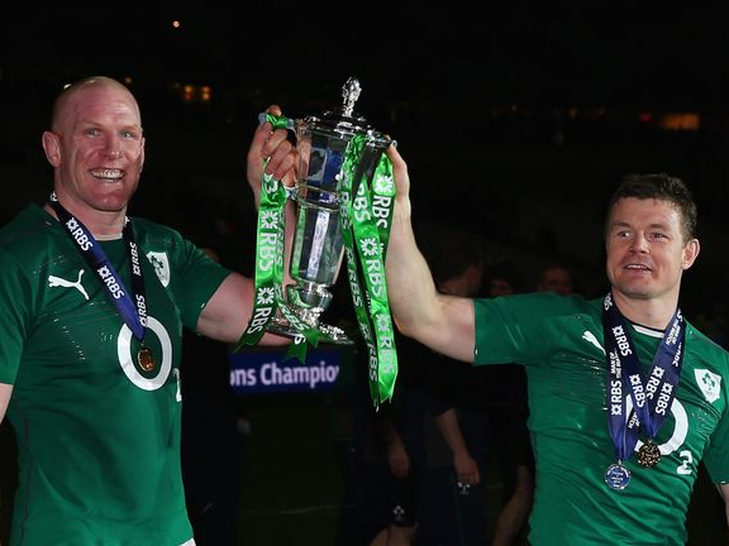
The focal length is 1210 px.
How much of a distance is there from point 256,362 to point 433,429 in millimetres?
7744

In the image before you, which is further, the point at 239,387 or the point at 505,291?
the point at 239,387

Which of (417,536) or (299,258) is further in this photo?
(417,536)

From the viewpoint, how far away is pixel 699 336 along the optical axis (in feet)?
12.5

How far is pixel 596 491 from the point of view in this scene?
3.51 metres

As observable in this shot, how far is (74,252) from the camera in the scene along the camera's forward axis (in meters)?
3.29

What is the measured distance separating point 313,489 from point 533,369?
6.48 meters

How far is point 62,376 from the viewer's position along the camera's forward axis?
125 inches

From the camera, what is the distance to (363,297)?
3059mm

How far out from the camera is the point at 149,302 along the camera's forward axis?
3.43m

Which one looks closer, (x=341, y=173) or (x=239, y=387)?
(x=341, y=173)

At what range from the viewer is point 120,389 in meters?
3.23

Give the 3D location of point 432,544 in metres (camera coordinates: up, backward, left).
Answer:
(-1.49, -6.65, -0.37)

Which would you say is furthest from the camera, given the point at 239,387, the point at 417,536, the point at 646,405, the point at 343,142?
the point at 239,387

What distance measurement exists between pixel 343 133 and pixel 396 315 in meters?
0.66

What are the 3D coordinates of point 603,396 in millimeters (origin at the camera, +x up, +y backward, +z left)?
(-365, -3582, -706)

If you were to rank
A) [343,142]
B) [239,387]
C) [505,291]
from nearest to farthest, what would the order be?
[343,142] < [505,291] < [239,387]

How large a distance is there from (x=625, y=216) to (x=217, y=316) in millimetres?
1268

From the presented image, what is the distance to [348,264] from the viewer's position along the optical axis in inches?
123

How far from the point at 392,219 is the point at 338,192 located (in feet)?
0.76

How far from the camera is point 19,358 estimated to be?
3.10 metres

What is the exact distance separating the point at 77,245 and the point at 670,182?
178 cm

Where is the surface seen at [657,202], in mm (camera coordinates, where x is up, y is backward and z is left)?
(210, -3629, -878)
